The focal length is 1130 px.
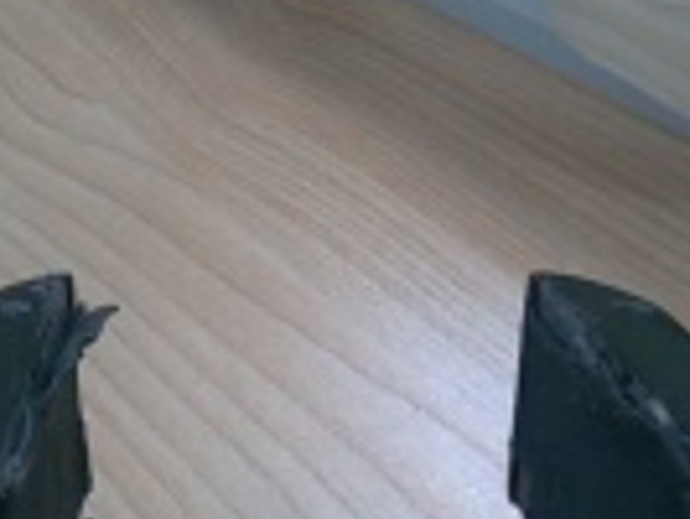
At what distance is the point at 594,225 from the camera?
21.9 centimetres

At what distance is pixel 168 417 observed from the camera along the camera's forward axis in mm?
214

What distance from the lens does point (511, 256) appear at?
0.219 m

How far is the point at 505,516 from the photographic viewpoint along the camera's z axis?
0.191 metres

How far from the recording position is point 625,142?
22.8cm

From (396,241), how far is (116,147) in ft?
0.239

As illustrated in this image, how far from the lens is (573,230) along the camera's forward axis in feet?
0.718

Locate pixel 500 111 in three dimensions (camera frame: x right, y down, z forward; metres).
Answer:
(0.031, -0.030, 0.238)

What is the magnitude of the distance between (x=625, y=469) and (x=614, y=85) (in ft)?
0.505

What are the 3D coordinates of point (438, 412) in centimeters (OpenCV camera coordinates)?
(1.6, 2.7, 20.3)

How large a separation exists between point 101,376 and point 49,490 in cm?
14.3

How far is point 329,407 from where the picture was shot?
209 mm

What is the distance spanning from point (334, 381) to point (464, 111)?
0.066 m

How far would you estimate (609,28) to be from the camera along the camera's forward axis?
0.646 ft

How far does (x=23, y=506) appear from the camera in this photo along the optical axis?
2.92 inches

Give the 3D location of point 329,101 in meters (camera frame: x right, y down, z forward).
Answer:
(-0.004, -0.034, 0.250)
